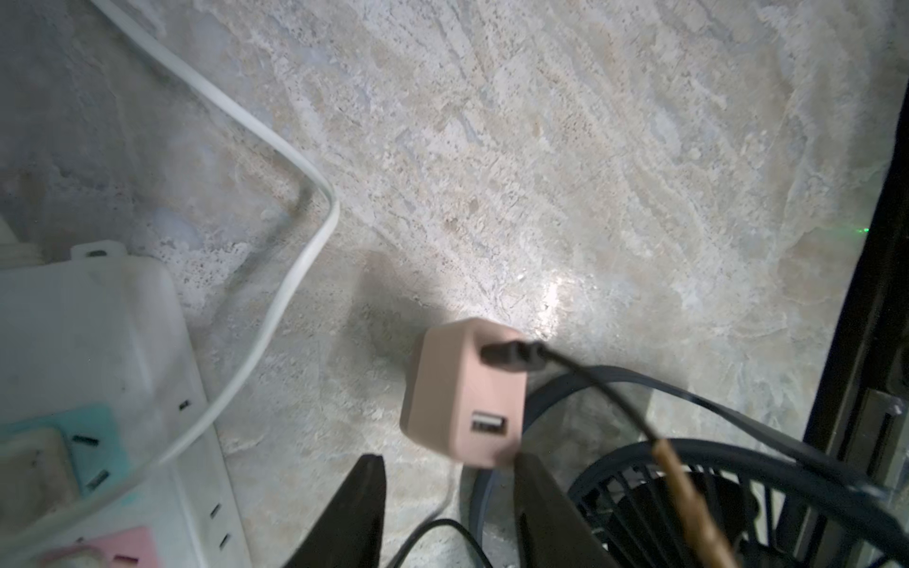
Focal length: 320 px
The gripper backs away from the dark fan near (635, 495) by moving to the left.
To place the rounded matte pink adapter near (458, 394) at the dark fan near (635, 495), the robot would have to move it horizontally to the right in the image.
best vertical move in the frame to get away from the dark fan near (635, 495): up
The vertical direction in the image that takes the gripper toward the rounded matte pink adapter near (458, 394) is up.
